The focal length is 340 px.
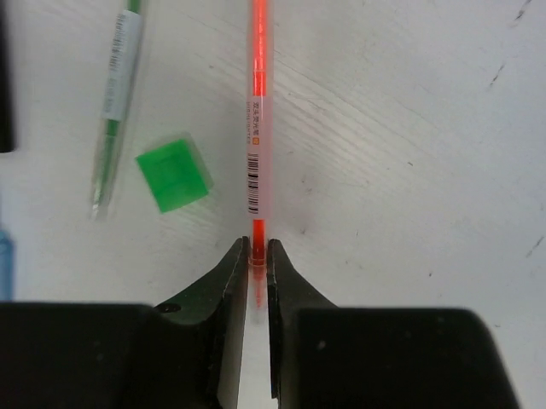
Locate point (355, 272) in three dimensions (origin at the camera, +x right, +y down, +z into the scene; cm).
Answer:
(4.8, 3.7, 19.5)

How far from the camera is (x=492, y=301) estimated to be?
0.21m

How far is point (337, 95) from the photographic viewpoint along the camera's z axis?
0.17 meters

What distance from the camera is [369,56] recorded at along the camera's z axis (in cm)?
16.5

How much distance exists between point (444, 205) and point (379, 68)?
84 millimetres

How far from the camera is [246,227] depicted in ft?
0.60

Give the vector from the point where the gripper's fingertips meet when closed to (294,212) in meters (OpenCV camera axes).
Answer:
(0.018, -0.015, 0.034)

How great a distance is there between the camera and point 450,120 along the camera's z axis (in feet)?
0.57

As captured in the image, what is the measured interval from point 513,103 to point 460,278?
0.335 feet

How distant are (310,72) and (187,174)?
79mm

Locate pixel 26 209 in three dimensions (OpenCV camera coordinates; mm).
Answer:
(-129, 0, 173)

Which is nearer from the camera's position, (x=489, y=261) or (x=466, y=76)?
(x=466, y=76)

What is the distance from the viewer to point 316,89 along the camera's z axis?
16.7 cm

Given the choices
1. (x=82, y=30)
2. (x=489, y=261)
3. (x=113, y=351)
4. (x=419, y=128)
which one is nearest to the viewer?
(x=113, y=351)

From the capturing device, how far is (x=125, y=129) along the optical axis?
0.17 m

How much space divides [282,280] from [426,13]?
5.98 inches

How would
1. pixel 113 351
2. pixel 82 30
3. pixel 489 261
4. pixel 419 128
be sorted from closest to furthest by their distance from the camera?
pixel 113 351, pixel 82 30, pixel 419 128, pixel 489 261

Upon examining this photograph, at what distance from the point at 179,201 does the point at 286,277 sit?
3.42 inches

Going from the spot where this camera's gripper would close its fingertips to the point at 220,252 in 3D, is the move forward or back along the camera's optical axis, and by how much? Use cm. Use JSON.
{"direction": "forward", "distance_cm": 3.7}

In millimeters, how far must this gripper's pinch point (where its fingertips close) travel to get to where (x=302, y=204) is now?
44

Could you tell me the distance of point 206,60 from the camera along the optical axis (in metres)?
0.16

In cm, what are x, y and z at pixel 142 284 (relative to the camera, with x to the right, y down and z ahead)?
(-7.4, 4.2, 18.8)

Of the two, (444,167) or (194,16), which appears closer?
(194,16)

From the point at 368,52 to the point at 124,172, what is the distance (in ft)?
0.45

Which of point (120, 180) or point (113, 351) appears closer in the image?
point (113, 351)

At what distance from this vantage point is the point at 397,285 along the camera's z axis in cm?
19.8

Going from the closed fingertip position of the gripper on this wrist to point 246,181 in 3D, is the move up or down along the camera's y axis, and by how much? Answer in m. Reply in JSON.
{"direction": "up", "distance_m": 0.032}
